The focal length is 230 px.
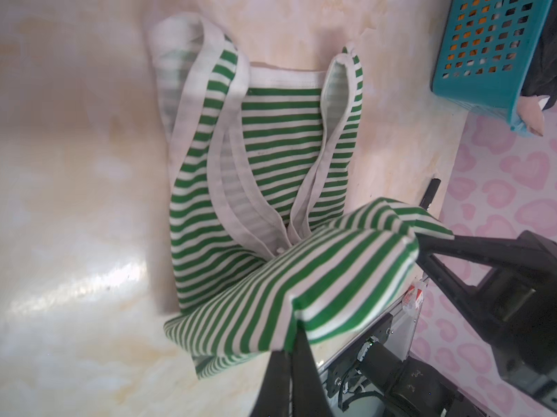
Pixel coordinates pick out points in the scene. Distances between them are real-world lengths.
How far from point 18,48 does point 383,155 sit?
1.053ft

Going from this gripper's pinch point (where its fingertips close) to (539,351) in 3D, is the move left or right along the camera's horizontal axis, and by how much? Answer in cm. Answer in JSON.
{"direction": "right", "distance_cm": 13.7}

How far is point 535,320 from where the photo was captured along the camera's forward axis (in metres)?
0.122

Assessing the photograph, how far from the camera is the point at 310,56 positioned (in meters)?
0.193

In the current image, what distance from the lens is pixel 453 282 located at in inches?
6.35

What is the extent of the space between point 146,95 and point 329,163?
0.148 meters

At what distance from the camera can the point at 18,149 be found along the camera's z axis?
0.377 feet

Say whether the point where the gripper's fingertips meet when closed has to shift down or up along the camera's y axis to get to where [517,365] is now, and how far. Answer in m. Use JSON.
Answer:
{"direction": "down", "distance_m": 0.030}

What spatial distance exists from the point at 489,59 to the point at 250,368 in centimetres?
42.8

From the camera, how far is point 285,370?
0.070 meters

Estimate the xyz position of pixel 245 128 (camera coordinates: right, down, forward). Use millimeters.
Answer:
(-23, -53, 168)

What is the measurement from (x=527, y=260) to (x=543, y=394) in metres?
0.063

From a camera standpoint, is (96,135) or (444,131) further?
(444,131)

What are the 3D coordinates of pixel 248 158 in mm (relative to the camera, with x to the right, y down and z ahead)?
(-22, -35, 175)

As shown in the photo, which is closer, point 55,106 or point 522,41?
point 55,106

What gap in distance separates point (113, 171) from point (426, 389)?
0.461m

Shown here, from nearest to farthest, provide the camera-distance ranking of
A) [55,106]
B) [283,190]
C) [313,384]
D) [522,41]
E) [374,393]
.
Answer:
[313,384]
[55,106]
[283,190]
[522,41]
[374,393]

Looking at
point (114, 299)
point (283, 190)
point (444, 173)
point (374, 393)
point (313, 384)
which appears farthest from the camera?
point (444, 173)

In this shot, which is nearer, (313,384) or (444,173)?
(313,384)

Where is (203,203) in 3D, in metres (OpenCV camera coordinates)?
(-0.050, -0.003, 0.160)

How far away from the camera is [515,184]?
1.479 ft

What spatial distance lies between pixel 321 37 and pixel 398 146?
0.627 ft

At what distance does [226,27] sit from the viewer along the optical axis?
0.150 m

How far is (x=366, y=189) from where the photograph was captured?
11.87 inches

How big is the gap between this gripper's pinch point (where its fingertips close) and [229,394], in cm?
21.9

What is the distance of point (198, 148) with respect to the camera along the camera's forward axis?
0.143 metres

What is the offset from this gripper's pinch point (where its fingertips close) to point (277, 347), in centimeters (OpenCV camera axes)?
(-0.5, -0.5, -1.2)
